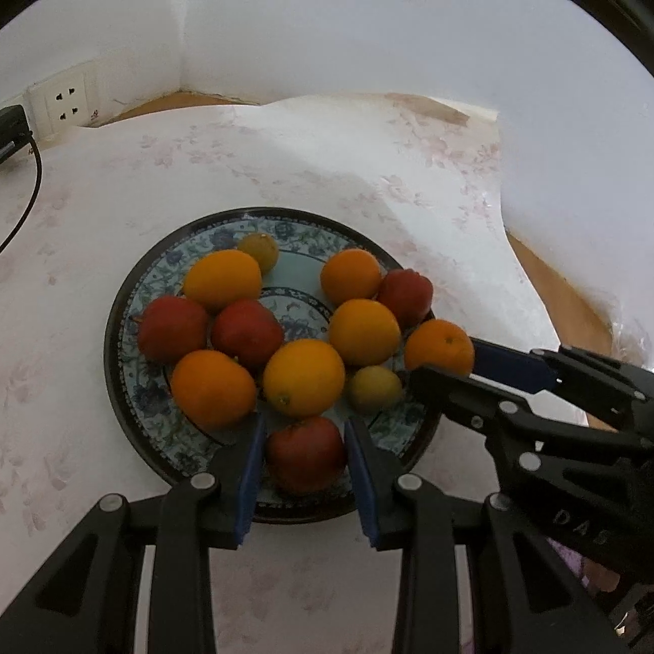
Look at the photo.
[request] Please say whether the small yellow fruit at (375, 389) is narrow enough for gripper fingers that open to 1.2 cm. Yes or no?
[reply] no
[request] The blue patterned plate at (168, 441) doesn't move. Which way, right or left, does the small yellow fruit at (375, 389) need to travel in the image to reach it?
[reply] left
